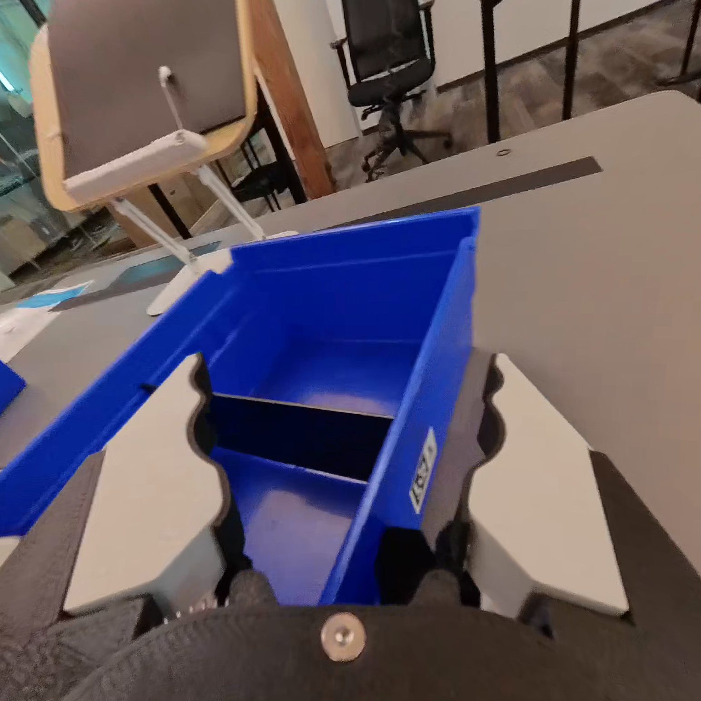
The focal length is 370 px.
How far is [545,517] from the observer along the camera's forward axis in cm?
6.8

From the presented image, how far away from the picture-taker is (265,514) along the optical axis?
0.768 ft

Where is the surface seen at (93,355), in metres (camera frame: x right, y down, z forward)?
(-0.372, 0.012, 0.529)

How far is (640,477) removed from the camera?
0.18 m

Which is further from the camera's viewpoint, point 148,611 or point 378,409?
point 378,409

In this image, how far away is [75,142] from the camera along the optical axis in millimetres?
489

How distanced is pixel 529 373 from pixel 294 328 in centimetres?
21.2

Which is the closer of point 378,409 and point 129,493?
point 129,493

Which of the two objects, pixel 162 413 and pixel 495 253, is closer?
pixel 162 413

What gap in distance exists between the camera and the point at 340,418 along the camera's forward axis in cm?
19.2

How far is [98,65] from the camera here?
474mm

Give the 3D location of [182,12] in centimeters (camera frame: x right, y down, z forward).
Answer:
(-17.8, -35.3, 42.6)

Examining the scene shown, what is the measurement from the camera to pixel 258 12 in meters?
2.27

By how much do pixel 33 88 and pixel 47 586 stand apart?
0.71 meters

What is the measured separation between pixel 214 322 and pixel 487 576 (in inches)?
11.21

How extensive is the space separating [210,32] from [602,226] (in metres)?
0.43

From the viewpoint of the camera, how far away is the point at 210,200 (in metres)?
3.96
